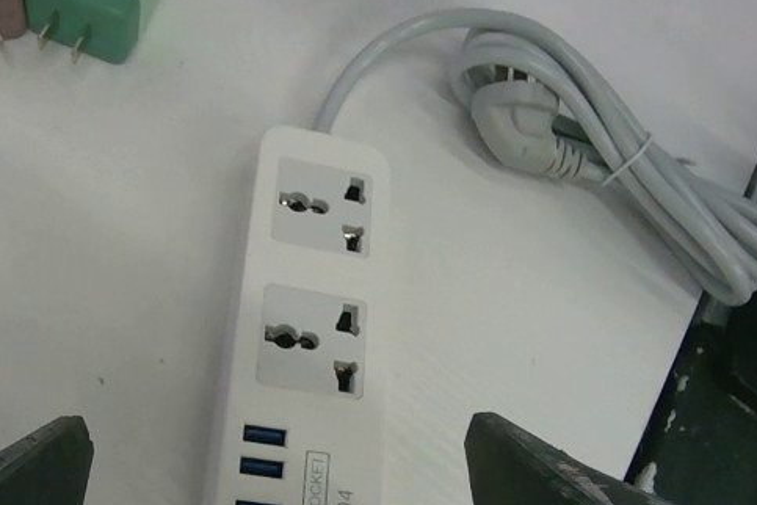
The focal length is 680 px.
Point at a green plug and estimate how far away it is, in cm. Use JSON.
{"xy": [93, 0], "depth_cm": 24.5}
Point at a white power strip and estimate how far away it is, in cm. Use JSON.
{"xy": [292, 494], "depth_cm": 19.1}
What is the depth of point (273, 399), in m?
0.200
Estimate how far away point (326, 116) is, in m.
0.269
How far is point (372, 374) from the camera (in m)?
0.211
